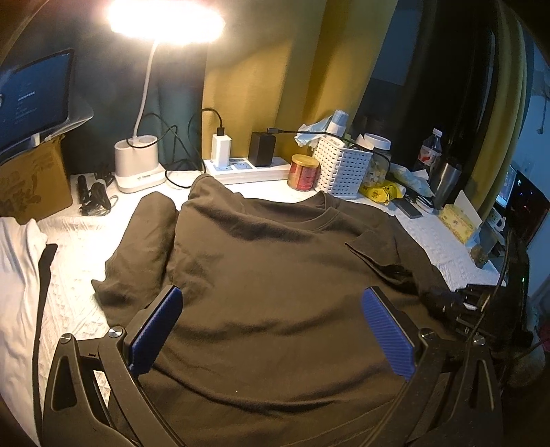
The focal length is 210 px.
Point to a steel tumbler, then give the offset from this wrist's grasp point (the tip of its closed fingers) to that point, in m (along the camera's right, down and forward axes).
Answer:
(444, 183), offset (0.503, -0.162, 0.334)

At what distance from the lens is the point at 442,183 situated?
46.8cm

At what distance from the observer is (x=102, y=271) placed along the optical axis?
0.186 m

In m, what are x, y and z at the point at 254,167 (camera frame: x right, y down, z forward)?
(-0.038, -0.120, 0.416)

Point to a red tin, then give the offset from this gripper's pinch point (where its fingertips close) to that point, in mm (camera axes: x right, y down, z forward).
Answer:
(304, 171), offset (59, -142, 273)

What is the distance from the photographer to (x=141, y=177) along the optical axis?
33.3cm

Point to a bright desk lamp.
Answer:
(165, 20)

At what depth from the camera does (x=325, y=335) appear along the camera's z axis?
196 millimetres

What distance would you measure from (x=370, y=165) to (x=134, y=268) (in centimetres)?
45.8

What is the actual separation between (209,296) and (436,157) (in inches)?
27.13

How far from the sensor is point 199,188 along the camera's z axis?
29.4 cm

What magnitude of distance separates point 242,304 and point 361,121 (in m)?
0.824

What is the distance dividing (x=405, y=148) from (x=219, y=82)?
32.18 inches

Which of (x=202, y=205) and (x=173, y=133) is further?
(x=173, y=133)

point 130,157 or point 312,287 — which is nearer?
point 312,287

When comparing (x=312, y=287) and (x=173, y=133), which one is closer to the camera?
(x=312, y=287)

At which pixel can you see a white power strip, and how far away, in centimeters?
(247, 170), 40.1 centimeters

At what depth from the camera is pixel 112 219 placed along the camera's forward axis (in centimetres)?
25.1

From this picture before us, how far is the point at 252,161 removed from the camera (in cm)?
42.0

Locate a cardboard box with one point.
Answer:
(31, 178)

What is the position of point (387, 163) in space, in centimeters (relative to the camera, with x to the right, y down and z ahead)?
(25.8, -14.2, 41.3)

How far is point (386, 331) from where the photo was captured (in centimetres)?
7.6

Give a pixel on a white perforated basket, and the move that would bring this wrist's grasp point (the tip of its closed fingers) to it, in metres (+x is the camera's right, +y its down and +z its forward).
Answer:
[344, 168], offset (0.137, -0.147, 0.255)
